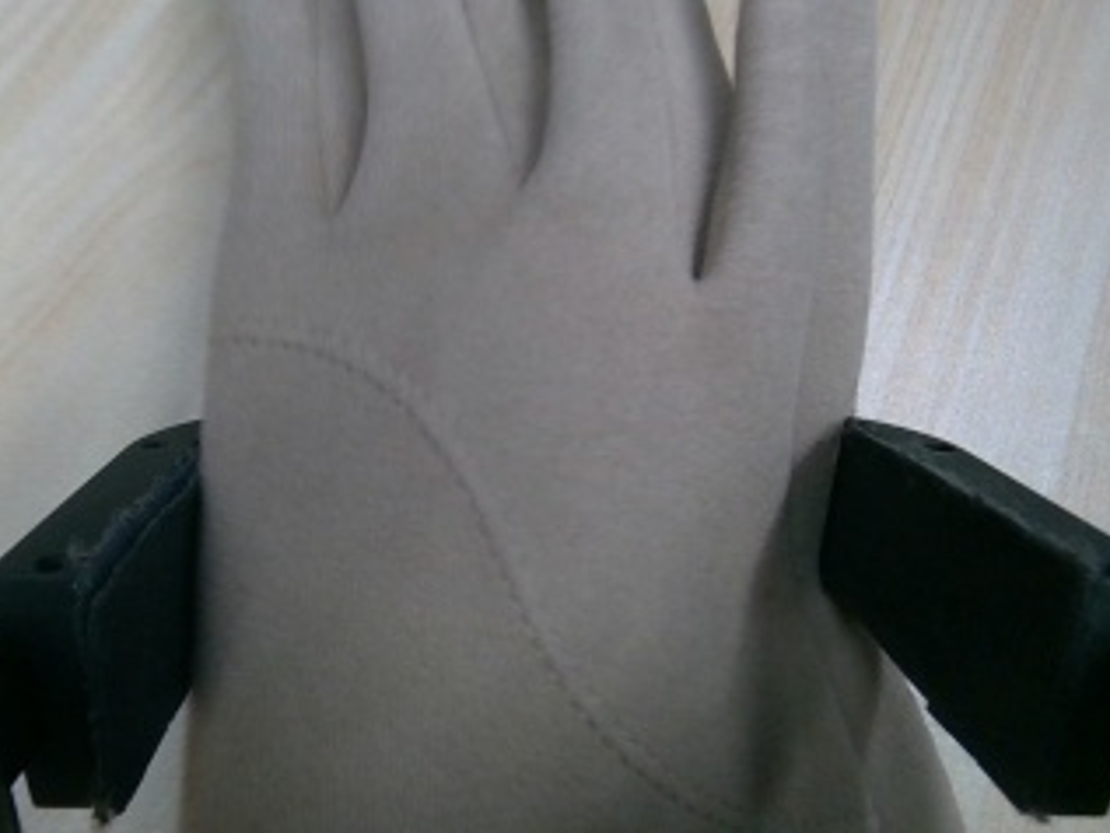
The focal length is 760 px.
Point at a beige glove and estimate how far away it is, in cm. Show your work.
Location: (540, 302)
Endpoints: (208, 413), (845, 413)
Size in pixels = 845 - 208 = 637 px
Actual size ≈ 8.1 cm
Depth = focal length * actual size / size in pixels = 760 * 8.1 / 637 = 9.7 cm
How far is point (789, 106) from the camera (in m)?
0.110
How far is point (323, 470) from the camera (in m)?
0.090
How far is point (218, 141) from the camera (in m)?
0.129
